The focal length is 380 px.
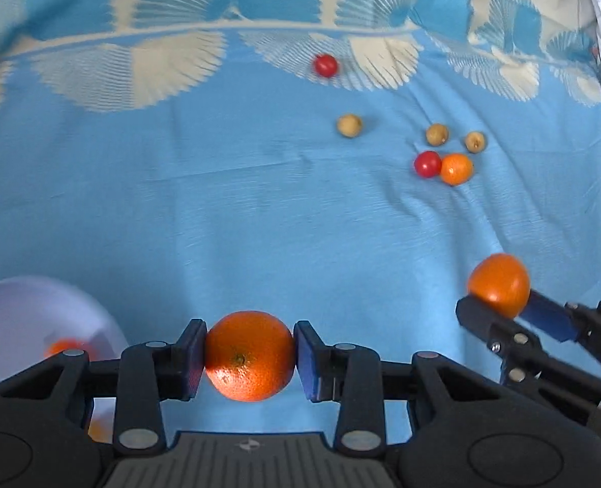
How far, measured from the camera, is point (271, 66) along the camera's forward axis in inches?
17.38

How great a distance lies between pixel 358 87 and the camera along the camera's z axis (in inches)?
17.49

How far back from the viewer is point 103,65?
14.98 inches

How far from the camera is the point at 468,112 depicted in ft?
1.50

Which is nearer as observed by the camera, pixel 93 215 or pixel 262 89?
pixel 93 215

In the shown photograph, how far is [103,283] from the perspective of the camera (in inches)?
10.81

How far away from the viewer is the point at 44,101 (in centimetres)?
34.2

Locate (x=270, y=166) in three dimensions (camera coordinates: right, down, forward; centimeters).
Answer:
(-2.8, -7.4, 36.0)

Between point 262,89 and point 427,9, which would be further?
point 427,9

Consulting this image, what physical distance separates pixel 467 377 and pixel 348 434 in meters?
0.04

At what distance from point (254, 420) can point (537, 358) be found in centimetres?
18.7

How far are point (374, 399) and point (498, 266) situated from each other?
0.16 metres

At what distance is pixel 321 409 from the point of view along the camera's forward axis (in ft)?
0.83

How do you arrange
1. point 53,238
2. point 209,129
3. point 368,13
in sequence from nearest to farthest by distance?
point 53,238
point 209,129
point 368,13

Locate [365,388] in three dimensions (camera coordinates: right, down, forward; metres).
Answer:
(0.016, 0.033, 0.082)

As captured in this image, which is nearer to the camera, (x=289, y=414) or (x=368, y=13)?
(x=289, y=414)

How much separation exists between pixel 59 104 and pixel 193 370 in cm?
39.3

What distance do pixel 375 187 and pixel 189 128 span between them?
199 millimetres

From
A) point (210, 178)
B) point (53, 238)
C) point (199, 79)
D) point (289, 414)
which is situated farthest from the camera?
point (199, 79)

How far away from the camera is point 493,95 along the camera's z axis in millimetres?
500

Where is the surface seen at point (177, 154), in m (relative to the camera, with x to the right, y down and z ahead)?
(-0.119, -0.088, 0.350)

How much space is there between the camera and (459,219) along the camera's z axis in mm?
366

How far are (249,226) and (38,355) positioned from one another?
0.675ft
